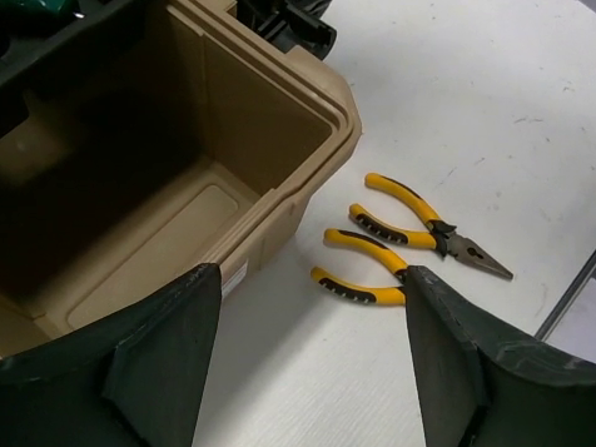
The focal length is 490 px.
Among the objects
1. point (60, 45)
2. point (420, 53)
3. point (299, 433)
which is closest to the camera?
point (60, 45)

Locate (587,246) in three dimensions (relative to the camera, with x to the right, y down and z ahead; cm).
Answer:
(28.9, 2.2, 47.0)

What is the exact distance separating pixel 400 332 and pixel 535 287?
0.142 meters

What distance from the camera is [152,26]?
341 millimetres

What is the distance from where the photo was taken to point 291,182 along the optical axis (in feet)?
0.866

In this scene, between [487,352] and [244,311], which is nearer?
[487,352]

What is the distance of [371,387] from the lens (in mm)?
395

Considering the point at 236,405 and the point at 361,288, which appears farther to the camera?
the point at 361,288

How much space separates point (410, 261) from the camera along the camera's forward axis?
441mm

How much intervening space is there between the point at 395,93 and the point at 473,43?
0.135 m

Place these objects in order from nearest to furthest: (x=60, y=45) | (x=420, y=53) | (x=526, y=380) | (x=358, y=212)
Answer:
(x=526, y=380), (x=60, y=45), (x=358, y=212), (x=420, y=53)

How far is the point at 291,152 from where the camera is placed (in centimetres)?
34.8

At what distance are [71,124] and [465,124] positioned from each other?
386mm

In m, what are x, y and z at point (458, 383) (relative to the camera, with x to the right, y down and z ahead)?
(0.028, 0.028, 0.085)

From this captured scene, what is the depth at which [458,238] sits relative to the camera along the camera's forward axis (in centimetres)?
44.5

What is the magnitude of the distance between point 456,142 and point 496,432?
470 millimetres

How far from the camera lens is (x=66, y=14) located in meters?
0.323

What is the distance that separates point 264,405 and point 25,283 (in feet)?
0.686

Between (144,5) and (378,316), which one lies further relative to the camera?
(378,316)

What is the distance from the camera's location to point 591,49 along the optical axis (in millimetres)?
584

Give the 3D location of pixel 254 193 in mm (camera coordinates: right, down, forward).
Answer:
(-38, -27, 444)

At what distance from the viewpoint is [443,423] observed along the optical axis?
0.097m

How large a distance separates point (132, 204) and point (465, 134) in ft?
1.104
